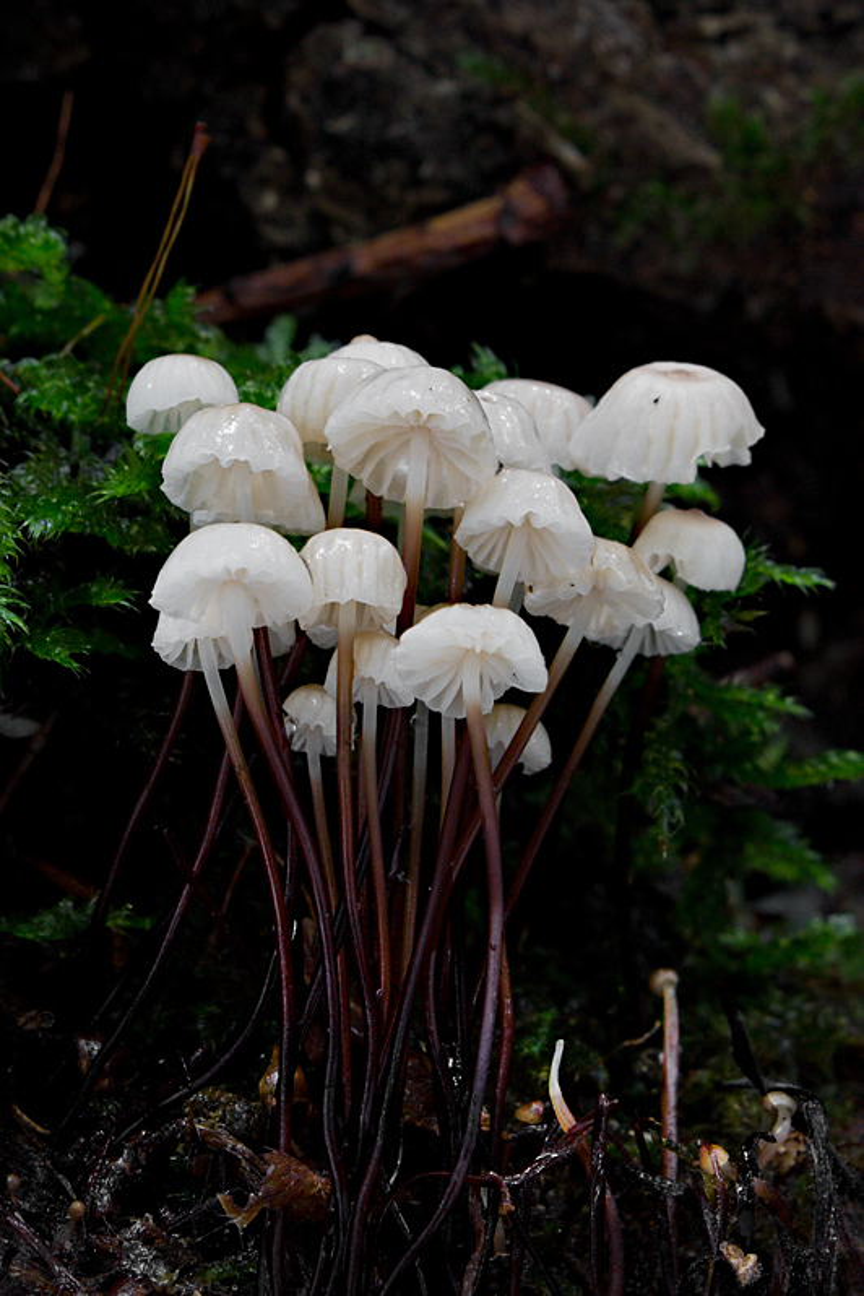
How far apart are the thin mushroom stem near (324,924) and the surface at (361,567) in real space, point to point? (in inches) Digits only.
1.1

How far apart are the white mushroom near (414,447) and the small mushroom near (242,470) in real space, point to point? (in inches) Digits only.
0.5

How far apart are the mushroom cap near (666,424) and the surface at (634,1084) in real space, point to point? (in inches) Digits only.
2.5

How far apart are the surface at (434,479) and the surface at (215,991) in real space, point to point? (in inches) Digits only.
2.0

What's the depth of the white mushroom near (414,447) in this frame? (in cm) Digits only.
10.9

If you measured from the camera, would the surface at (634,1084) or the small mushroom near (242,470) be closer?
small mushroom near (242,470)

